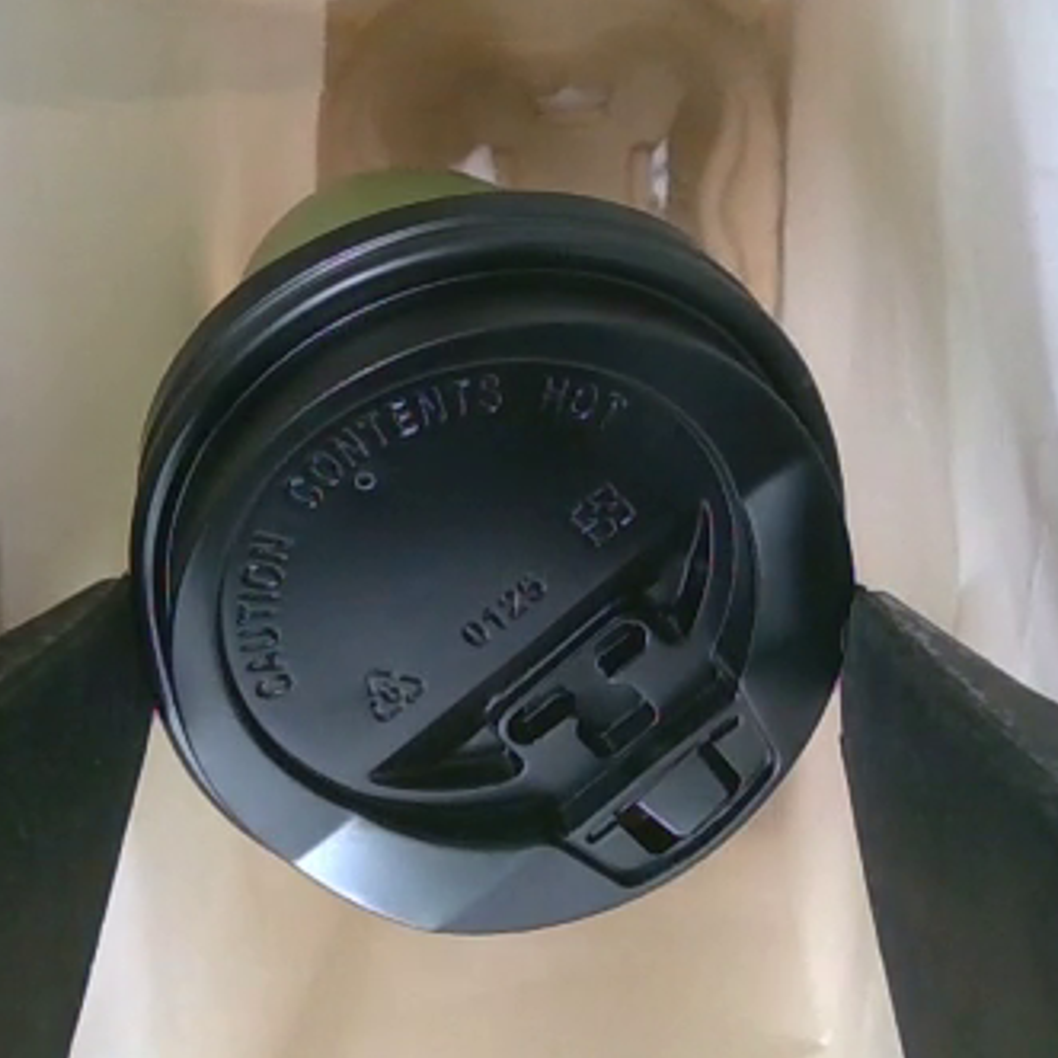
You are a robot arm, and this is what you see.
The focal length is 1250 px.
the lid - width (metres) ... 0.08
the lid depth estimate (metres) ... 0.14
